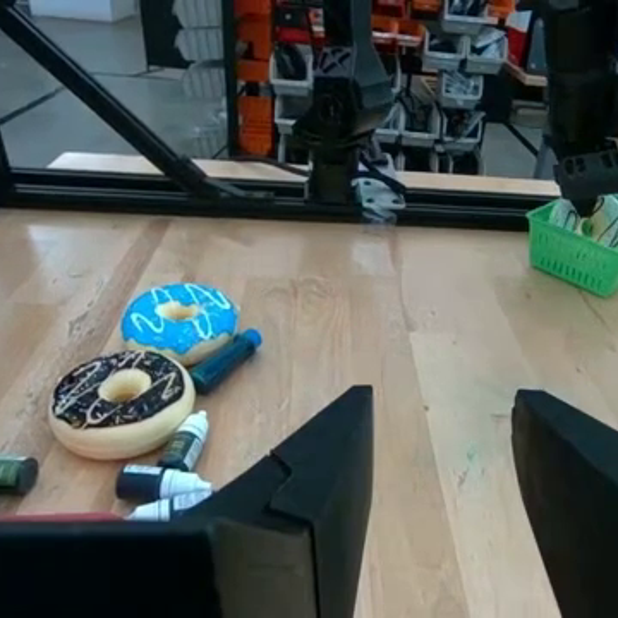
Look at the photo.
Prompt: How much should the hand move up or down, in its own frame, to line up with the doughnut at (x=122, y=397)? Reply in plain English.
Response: The TCP, moving up or down in the gripper frame to center on the doughnut at (x=122, y=397), needs to go 4.4 in down.

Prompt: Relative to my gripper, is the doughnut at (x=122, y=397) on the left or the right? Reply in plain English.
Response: In this image, the doughnut at (x=122, y=397) sits on the gripper's left.

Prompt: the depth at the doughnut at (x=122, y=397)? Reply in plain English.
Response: The depth at the doughnut at (x=122, y=397) is 13.3 in.

